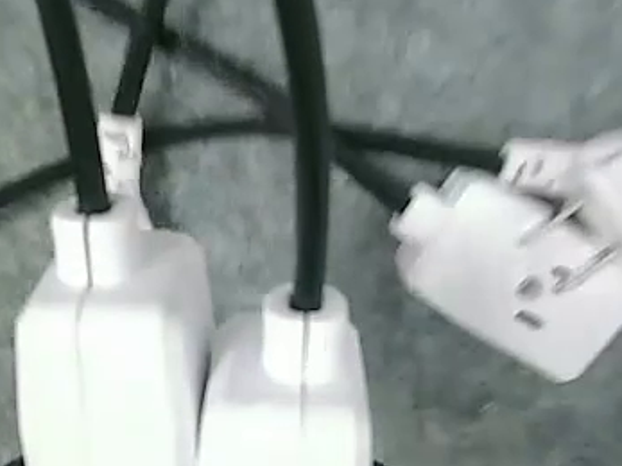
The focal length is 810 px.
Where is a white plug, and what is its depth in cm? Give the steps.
Position in the image: (113, 325)
Endpoints: (18, 413), (198, 413)
Apparent size = 198 - 18 = 180 px
Actual size: about 2.4 cm
Distance from the camera = focal length * actual size / apparent size = 810 * 2.4 / 180 = 10.8 cm
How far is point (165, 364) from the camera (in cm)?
10.4
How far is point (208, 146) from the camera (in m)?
0.184
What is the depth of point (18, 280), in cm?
20.0
